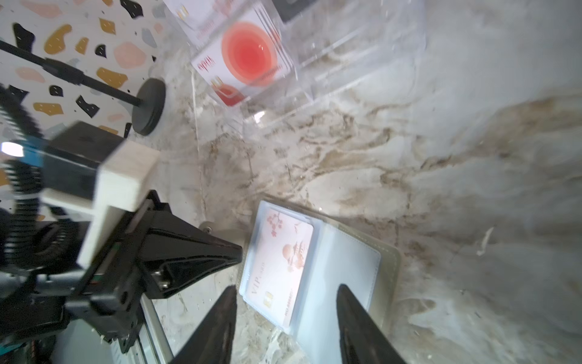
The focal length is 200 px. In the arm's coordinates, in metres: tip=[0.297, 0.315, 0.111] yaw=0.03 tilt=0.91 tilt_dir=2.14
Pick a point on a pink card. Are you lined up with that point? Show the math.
Pink card: pixel (283, 240)
Going straight down, the gripper lands at: (341, 277)
Error right in the picture ≈ -0.053 m
Error up in the picture ≈ 0.026 m
Picture right, in the arm's axes = (cos(yaw), sin(yaw)) = (cos(0.03), sin(0.03)) = (1.000, 0.030)
Picture up, in the arm's axes = (-sin(yaw), cos(yaw)) = (-0.030, 1.000)
Move = error right × picture right + error up × picture up = -0.053 × (1.000, 0.030) + 0.026 × (-0.030, 1.000) = (-0.054, 0.024) m
Target = tip + move = (0.297, 0.315) + (-0.054, 0.024) = (0.243, 0.339) m
Distance to move = √((-0.054)² + 0.024²) = 0.059 m
Lined up (within 0.02 m)? 0.059 ≥ 0.02, so no
